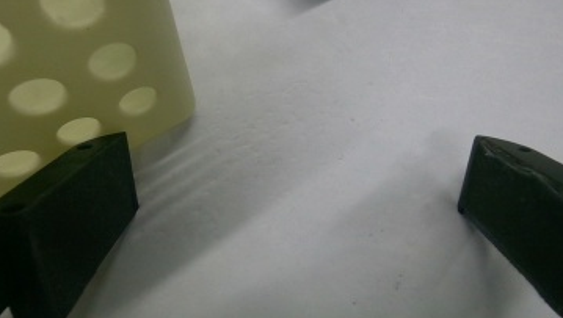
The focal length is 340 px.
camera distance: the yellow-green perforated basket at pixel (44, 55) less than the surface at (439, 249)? yes
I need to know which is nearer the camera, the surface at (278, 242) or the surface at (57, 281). surface at (57, 281)
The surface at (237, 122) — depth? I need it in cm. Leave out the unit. 10.7
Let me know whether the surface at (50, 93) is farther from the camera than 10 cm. no
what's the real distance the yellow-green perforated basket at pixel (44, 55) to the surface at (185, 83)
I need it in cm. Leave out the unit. 3.7
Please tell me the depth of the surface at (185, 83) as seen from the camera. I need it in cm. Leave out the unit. 9.2
